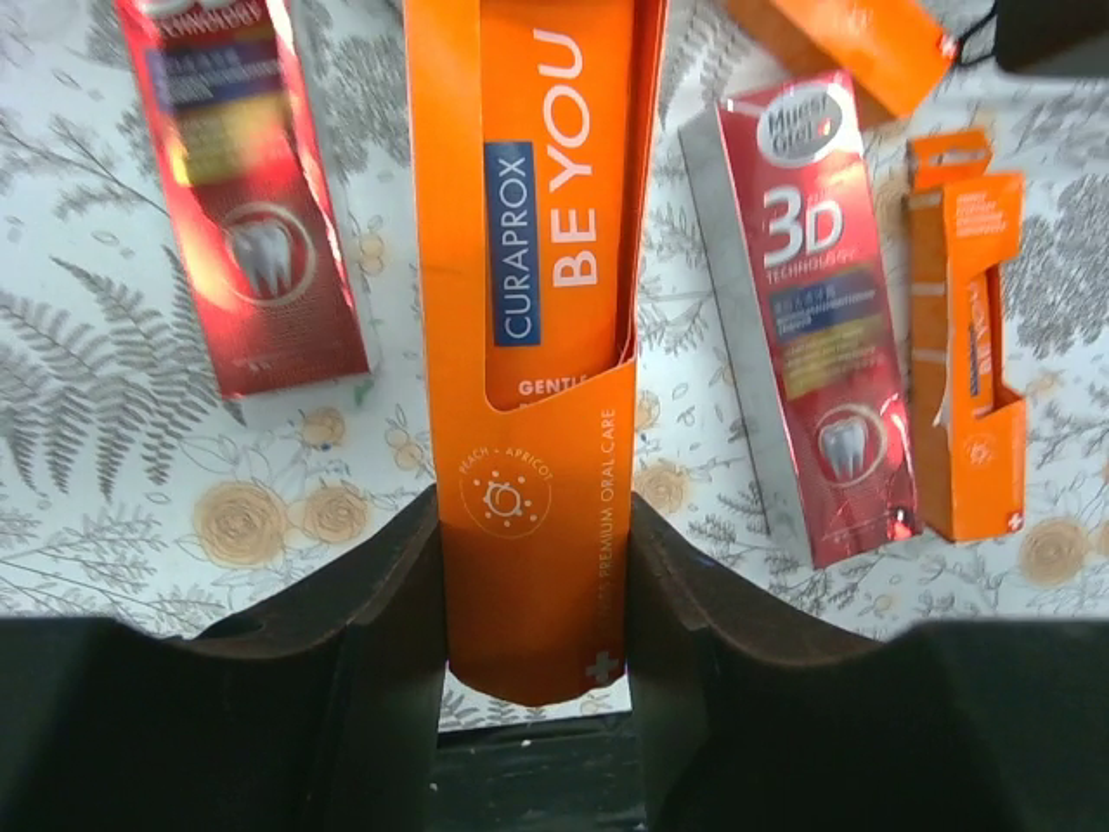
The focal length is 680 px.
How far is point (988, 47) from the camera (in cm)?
29.2
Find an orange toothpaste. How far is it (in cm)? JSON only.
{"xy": [557, 91], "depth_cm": 10.1}
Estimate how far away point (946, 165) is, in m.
0.300
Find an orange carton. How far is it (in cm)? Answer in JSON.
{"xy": [964, 208], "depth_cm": 27.9}
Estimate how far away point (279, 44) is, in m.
0.227
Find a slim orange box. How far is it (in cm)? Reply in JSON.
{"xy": [888, 42], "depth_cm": 25.7}
